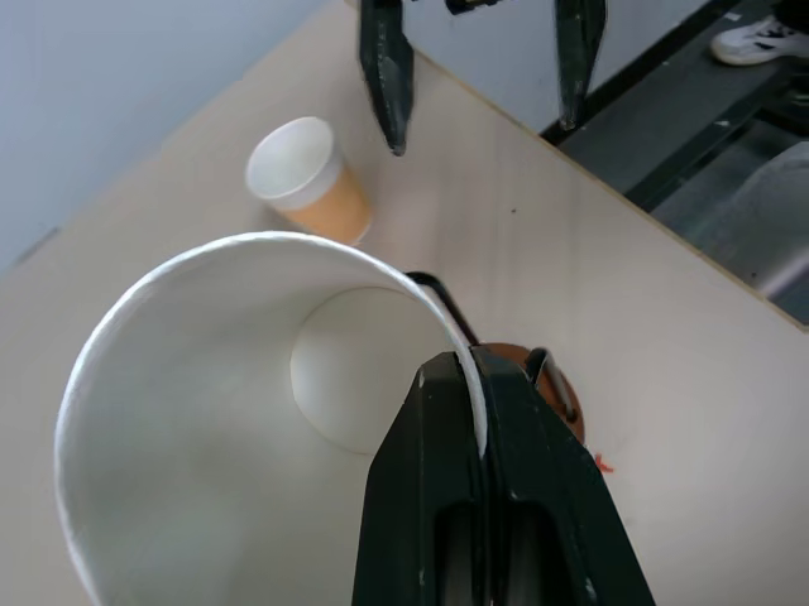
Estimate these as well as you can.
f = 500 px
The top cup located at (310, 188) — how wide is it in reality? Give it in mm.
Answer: ~58 millimeters.
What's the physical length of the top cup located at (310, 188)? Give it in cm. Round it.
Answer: ~9 centimeters.
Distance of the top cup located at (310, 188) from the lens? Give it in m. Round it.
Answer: ~0.32 meters.
